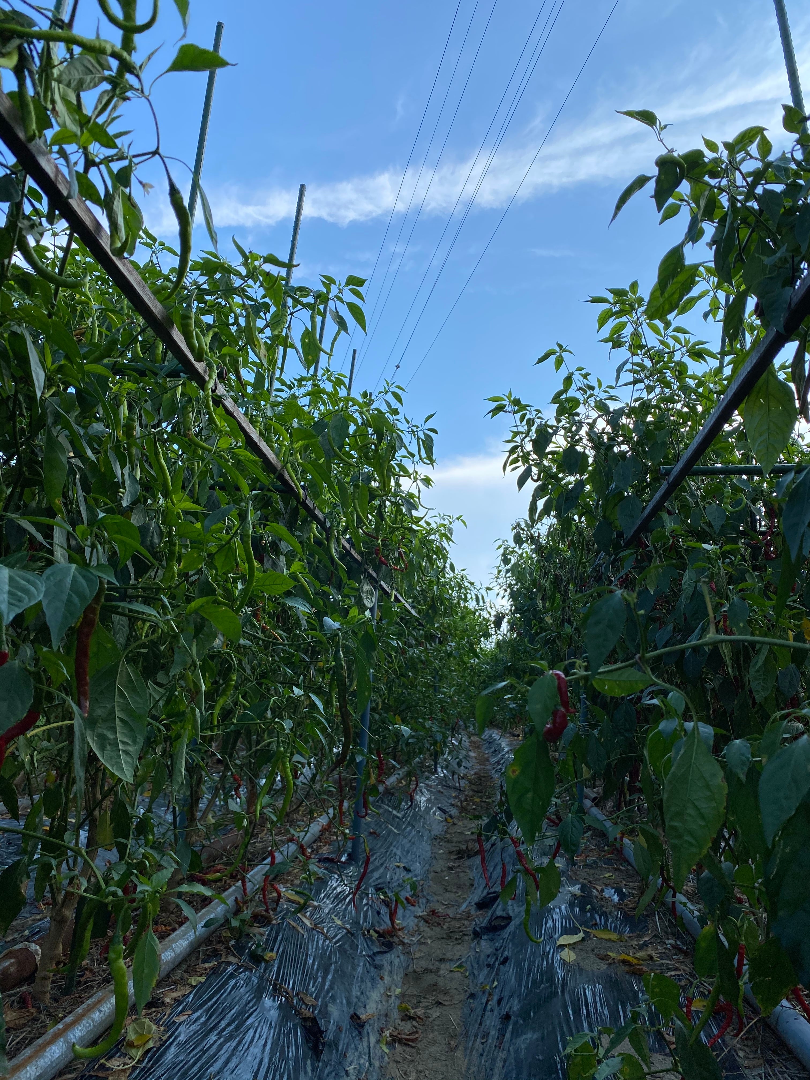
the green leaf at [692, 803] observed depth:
53.8 centimeters.
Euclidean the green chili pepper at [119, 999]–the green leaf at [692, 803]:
56.8 centimeters.
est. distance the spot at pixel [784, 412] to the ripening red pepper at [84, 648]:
72.9 centimeters.
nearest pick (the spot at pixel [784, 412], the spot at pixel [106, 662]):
The spot at pixel [106, 662].
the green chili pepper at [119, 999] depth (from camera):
73.9 centimeters.
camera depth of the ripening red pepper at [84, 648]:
68.3 centimeters.
